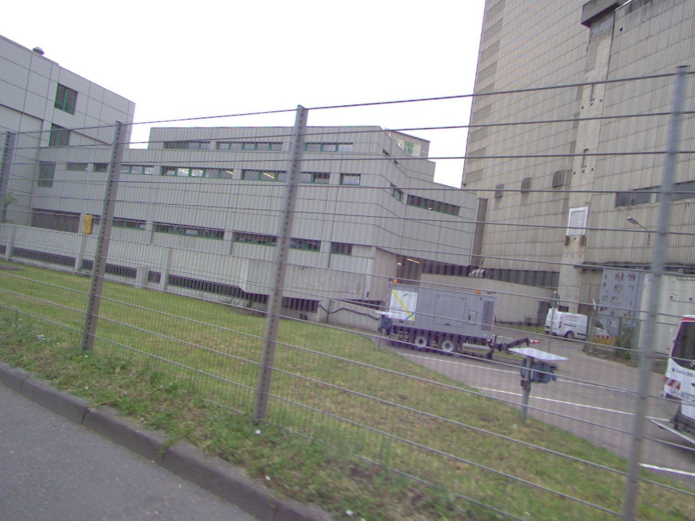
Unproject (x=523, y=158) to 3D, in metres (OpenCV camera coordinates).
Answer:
(1.03, -0.58, 2.47)

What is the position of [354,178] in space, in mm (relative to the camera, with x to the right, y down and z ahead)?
(447, -4884, 26856)

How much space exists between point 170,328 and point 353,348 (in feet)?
15.7

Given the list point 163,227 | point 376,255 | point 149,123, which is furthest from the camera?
point 163,227

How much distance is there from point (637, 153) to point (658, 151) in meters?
0.10

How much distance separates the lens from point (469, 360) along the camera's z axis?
15.3m

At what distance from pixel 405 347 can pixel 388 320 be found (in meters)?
4.02

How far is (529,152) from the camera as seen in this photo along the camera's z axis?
2.48 metres

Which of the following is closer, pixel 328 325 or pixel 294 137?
pixel 294 137

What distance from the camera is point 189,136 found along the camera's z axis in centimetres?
416

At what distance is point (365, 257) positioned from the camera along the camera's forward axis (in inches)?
984

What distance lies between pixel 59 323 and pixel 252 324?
20.4 feet

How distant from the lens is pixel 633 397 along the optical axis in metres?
12.3

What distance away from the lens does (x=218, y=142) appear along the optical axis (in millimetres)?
3956

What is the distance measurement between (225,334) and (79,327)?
3.06 m

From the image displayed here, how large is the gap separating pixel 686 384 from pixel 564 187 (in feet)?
23.9

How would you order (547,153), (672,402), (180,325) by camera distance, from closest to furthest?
1. (547,153)
2. (672,402)
3. (180,325)

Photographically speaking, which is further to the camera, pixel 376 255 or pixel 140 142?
pixel 376 255

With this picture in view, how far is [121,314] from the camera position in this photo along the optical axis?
12058 mm

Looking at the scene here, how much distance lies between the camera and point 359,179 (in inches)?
1014

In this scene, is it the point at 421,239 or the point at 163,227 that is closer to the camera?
the point at 421,239

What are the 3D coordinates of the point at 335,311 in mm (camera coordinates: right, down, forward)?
(-559, 2399, 21053)

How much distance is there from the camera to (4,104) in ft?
121
